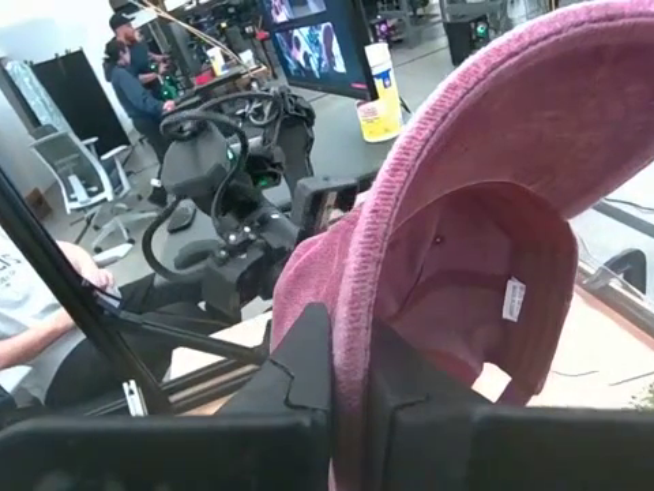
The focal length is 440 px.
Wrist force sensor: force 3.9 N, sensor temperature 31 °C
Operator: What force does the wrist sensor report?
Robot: 3.9 N
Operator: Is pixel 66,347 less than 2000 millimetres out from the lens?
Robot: yep
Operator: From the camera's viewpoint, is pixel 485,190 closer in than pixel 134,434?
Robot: nope
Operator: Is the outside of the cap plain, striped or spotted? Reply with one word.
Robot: Plain
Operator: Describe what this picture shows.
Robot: A black gripper holds a pink cap by its brim in a workshop-like room, with a black robot arm, a monitor, office chairs and people in the background.
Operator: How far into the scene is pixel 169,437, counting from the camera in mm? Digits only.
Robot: 33
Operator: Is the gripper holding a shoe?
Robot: No, it's holding a cap.
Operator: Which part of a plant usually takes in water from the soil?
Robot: The roots
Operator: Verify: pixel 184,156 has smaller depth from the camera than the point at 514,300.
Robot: nope
